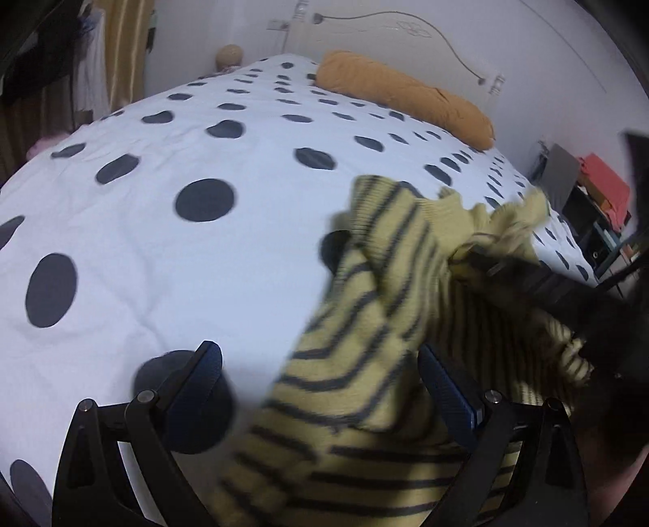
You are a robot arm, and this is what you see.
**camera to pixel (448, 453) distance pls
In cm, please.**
10.8 cm

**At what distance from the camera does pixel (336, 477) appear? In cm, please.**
9.3 cm

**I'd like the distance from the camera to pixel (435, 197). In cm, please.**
32.8 cm

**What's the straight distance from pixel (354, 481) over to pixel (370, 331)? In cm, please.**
8.5 cm

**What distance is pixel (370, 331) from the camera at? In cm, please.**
13.4 cm

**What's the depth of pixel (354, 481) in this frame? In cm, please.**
9.3 cm

